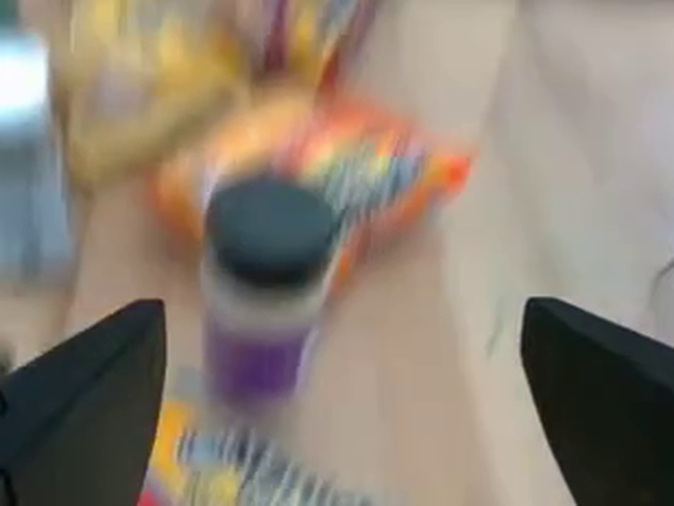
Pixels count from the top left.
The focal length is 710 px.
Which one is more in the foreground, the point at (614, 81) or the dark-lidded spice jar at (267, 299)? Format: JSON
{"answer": "dark-lidded spice jar at (267, 299)"}
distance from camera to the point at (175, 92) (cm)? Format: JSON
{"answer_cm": 36.6}
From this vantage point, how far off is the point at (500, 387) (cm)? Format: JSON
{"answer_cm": 31.9}
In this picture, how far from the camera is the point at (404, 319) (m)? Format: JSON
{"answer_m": 0.333}
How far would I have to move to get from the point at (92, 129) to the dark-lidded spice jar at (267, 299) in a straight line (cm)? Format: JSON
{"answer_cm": 18.0}
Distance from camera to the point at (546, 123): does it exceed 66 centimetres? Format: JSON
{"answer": false}
